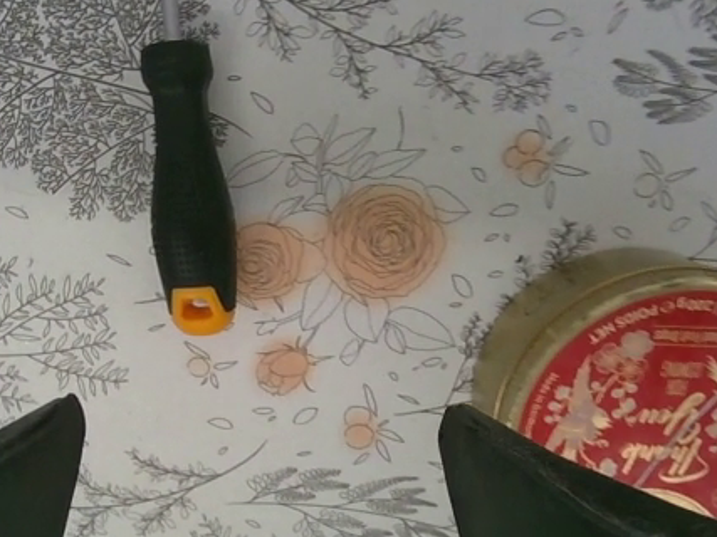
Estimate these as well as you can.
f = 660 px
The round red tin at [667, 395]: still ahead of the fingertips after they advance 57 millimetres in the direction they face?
No.
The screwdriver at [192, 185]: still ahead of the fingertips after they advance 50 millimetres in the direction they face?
Yes.
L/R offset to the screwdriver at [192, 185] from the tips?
Left 0.8 inches.
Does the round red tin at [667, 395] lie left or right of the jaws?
Right.
